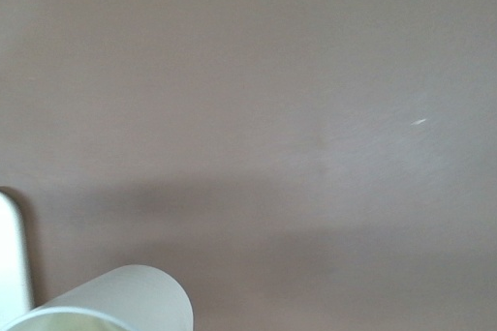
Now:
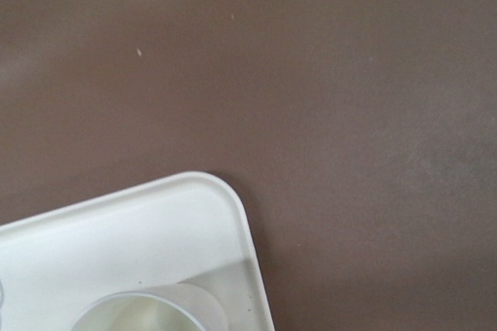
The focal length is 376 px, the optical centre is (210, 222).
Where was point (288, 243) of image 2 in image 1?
[48, 244]
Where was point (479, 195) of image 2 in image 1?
[165, 236]
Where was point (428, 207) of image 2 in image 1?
[135, 237]
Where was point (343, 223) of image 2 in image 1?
[83, 237]
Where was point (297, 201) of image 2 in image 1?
[57, 217]
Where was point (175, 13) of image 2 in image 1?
out of view
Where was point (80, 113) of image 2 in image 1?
out of view
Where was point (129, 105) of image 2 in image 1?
out of view
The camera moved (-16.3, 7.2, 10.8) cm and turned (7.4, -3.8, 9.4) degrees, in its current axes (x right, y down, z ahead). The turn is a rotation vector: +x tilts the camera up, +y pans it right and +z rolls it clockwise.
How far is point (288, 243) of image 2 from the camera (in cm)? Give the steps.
Match in image 1: (48, 244)
Lens distortion: small
Without the rotation = (48, 244) rotated by (-7.4, 3.8, -9.4) degrees = (83, 316)
Shift in x = 83 − 288 = -205 px
Pixels from centre = 83 − 210 = -127 px
Depth = (focal length × move right − pixels from centre × move ahead) / shift = (376 × (-16.3) − (-127) × 10.8) / (-205) = (-6128.8 − (-1371.6)) / (-205) = -4757.2 / (-205) = 23.2 cm
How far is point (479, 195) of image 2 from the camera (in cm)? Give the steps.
Match in image 1: (165, 236)
Lens distortion: small
Without the rotation = (165, 236) rotated by (-7.4, 3.8, -9.4) degrees = (197, 290)
Shift in x = 197 − 479 = -282 px
Pixels from centre = 197 − 210 = -13 px
Depth = (focal length × move right − pixels from centre × move ahead) / shift = (376 × (-16.3) − (-13) × 10.8) / (-282) = (-6128.8 − (-140.4)) / (-282) = -5988.4 / (-282) = 21.2 cm
